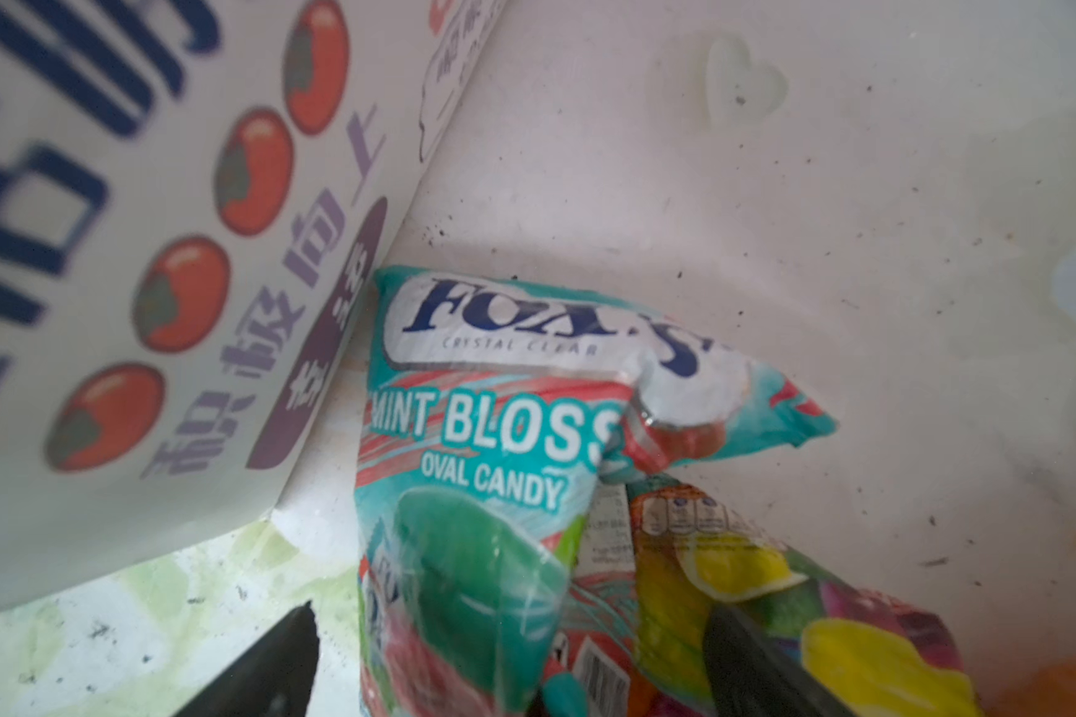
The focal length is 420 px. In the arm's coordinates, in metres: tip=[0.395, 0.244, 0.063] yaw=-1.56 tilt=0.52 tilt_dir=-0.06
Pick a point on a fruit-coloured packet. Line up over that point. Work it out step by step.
Fruit-coloured packet: at (765, 578)
Going straight down, the gripper lands at: (507, 630)
Offset right in the picture ≈ 0.066 m
Offset up in the picture ≈ 0.006 m
Picture right, in the arm's axes = (cos(yaw), sin(yaw)) = (cos(-1.56), sin(-1.56)) = (0.011, -1.000)
Picture up, in the arm's axes = (-sin(yaw), cos(yaw)) = (1.000, 0.011)
Move = offset right · picture right + offset up · picture up = 0.066 · (0.011, -1.000) + 0.006 · (1.000, 0.011) = (0.007, -0.066) m
New position = tip + move = (0.395, 0.244) + (0.007, -0.066) = (0.402, 0.178) m
Distance to move = √(0.007² + (-0.066)²) = 0.066 m
Already lined up (within 0.02 m)? 0.066 ≥ 0.02, so no
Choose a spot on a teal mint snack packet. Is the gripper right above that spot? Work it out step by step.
Teal mint snack packet: at (481, 449)
Going straight down, the gripper lands at: (507, 630)
Offset right in the picture ≈ -0.006 m
Offset up in the picture ≈ 0.039 m
Picture right, in the arm's axes = (cos(yaw), sin(yaw)) = (cos(-1.56), sin(-1.56)) = (0.011, -1.000)
Picture up, in the arm's axes = (-sin(yaw), cos(yaw)) = (1.000, 0.011)
Move = offset right · picture right + offset up · picture up = -0.006 · (0.011, -1.000) + 0.039 · (1.000, 0.011) = (0.039, 0.006) m
New position = tip + move = (0.395, 0.244) + (0.039, 0.006) = (0.434, 0.250) m
Distance to move = √(0.039² + 0.006²) = 0.039 m
Lined up (within 0.02 m)? 0.039 ≥ 0.02, so no
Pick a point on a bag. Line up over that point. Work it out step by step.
Bag: at (121, 288)
Going straight down, the gripper lands at: (507, 630)
Offset right in the picture ≈ -0.049 m
Offset up in the picture ≈ 0.061 m
Picture right, in the arm's axes = (cos(yaw), sin(yaw)) = (cos(-1.56), sin(-1.56)) = (0.011, -1.000)
Picture up, in the arm's axes = (-sin(yaw), cos(yaw)) = (1.000, 0.011)
Move = offset right · picture right + offset up · picture up = -0.049 · (0.011, -1.000) + 0.061 · (1.000, 0.011) = (0.060, 0.050) m
New position = tip + move = (0.395, 0.244) + (0.060, 0.050) = (0.455, 0.294) m
Distance to move = √(0.060² + 0.050²) = 0.078 m
Already lined up (within 0.02 m)? 0.078 ≥ 0.02, so no
